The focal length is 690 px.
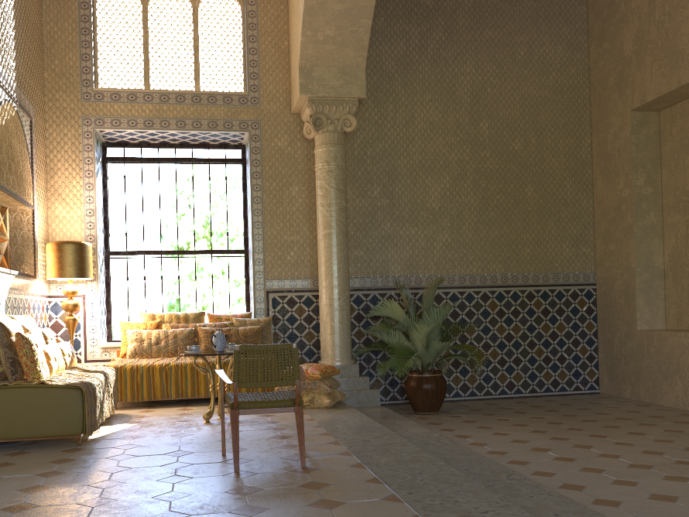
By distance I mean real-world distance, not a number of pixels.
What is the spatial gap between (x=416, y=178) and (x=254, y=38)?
13.5ft

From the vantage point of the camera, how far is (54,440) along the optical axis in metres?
8.29

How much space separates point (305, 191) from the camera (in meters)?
13.4

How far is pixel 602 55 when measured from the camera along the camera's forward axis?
47.1 feet

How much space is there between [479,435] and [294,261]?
5064 mm

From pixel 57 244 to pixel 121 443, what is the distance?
4.57 meters

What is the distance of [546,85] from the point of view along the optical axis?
1460cm

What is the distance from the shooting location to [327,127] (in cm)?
1263

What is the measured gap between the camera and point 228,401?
6.81m

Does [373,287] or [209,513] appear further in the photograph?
[373,287]

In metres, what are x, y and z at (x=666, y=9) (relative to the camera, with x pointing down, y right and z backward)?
(-4.34, 5.62, -12.49)

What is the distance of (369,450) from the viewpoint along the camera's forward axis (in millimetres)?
7230

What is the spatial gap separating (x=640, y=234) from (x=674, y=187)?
3.39 feet

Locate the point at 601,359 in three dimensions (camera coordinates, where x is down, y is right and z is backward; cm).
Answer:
(210, 534, -1423)

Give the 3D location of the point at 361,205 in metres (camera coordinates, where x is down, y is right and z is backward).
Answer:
(-1.03, 0.32, -13.57)

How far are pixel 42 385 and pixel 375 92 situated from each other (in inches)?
342

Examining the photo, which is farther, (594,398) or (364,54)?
(594,398)

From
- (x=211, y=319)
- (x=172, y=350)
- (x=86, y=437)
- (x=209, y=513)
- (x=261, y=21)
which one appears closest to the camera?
(x=209, y=513)

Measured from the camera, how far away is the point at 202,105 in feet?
42.9

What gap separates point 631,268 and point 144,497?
35.2ft

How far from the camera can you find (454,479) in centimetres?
593

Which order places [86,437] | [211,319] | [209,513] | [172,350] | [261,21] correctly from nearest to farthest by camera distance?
[209,513] < [86,437] < [172,350] < [211,319] < [261,21]

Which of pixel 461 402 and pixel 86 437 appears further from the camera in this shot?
pixel 461 402
